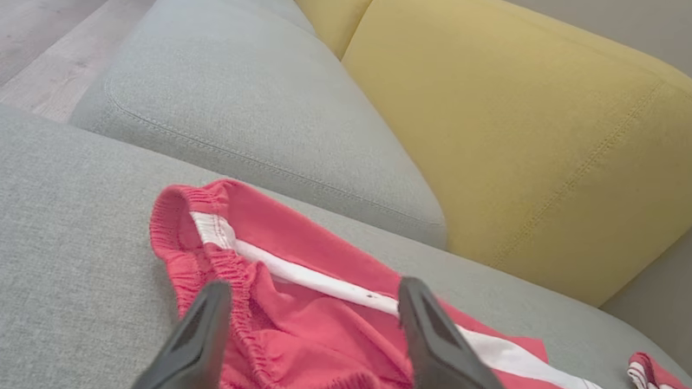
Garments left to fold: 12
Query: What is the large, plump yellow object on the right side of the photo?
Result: It is a back cushion of a sofa.
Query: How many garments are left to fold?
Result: 12 garments
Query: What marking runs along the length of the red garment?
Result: A white stripe runs along the length of the red garment.
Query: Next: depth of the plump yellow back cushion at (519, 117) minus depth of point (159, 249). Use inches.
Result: 20.4
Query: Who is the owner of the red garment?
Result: The photo cannot show that.
